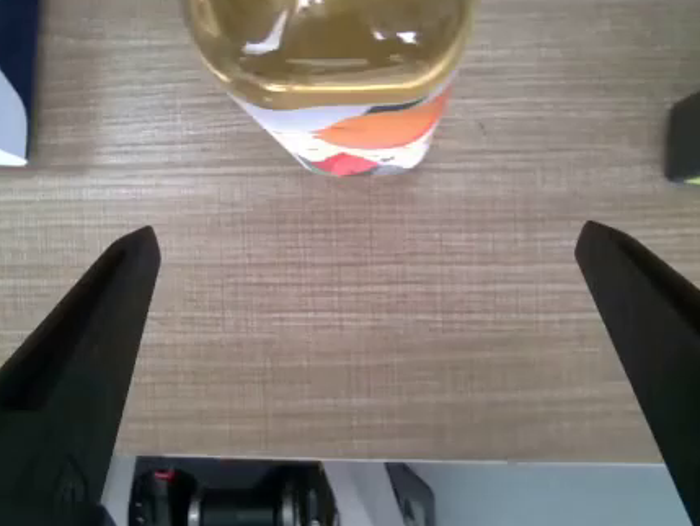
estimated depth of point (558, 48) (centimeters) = 23.1
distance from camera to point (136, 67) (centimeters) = 24.6
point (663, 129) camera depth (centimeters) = 22.8
